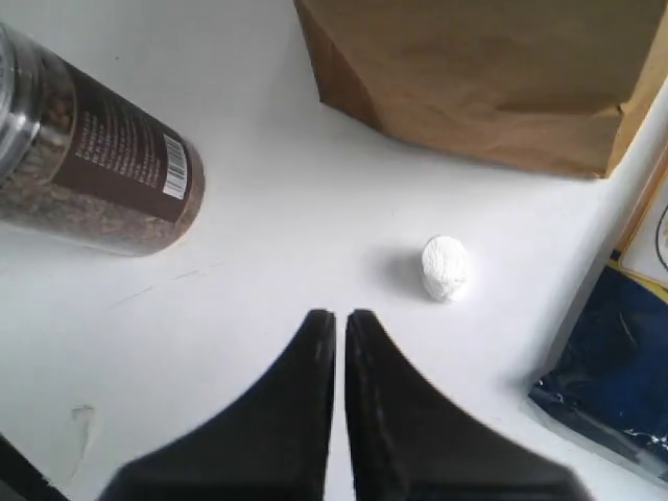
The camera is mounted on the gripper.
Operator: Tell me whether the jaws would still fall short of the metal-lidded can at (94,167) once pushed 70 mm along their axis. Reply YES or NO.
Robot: YES
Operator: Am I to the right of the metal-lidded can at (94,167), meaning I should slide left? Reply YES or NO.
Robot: YES
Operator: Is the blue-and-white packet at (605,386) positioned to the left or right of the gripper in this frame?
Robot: Right, I think.
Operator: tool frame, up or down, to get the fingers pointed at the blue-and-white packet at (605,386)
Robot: The gripper should go down.
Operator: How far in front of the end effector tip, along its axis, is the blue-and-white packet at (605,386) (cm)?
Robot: Still 5.6 cm.
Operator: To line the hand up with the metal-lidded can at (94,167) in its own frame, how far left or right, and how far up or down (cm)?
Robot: You'd move 9.6 cm to the left and 2.5 cm up.
